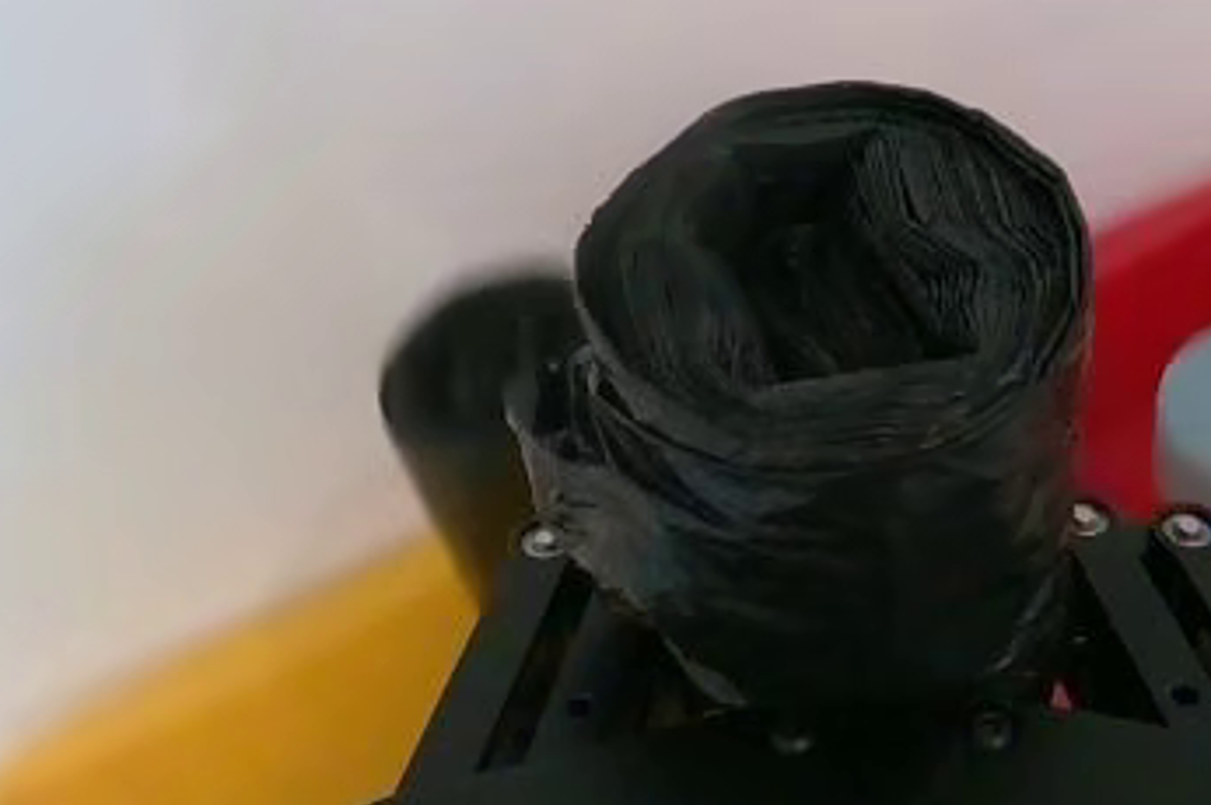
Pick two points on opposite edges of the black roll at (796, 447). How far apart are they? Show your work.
Physical size ≈ 5.6 cm
Edges: (773, 701), (830, 84)
Apparent size = √((830 − 773)² + (701 − 84)²) = 620 px
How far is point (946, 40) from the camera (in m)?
0.330
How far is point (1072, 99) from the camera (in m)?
0.360
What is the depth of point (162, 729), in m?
0.300
